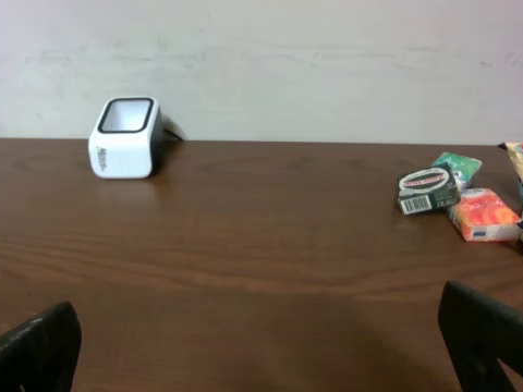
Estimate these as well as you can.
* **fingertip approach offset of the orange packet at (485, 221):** 25 centimeters
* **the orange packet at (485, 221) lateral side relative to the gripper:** right
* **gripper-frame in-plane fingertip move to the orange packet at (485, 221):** right: 24 centimeters; down: 11 centimeters
